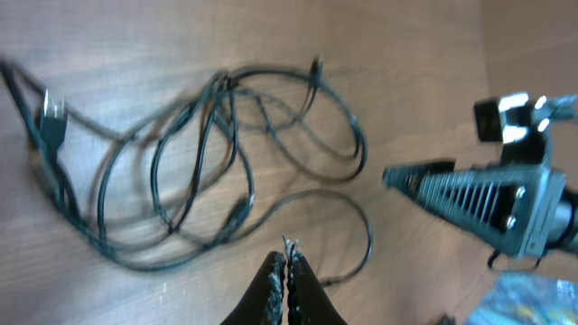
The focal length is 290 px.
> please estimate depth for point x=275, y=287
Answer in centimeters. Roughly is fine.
about 7 centimeters
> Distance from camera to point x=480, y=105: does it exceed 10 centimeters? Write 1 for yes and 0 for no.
1
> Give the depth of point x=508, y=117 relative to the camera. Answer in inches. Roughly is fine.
about 10 inches
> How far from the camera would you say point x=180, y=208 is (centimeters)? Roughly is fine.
about 27 centimeters
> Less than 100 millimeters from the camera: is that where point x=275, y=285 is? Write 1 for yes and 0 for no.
1
